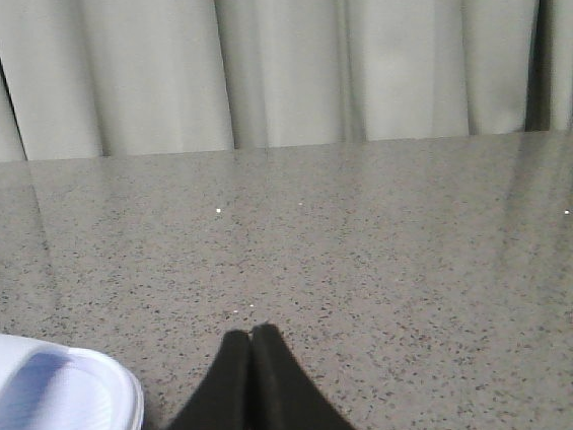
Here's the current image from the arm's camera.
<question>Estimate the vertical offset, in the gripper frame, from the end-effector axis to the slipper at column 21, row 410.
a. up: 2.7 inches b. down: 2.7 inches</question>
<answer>b</answer>
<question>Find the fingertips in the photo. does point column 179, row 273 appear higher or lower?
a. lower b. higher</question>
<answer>b</answer>
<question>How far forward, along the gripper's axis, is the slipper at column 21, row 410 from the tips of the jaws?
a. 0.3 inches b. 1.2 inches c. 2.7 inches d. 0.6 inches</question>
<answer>c</answer>
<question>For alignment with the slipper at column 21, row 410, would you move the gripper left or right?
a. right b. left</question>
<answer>b</answer>
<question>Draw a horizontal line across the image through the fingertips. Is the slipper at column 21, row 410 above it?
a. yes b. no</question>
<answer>b</answer>
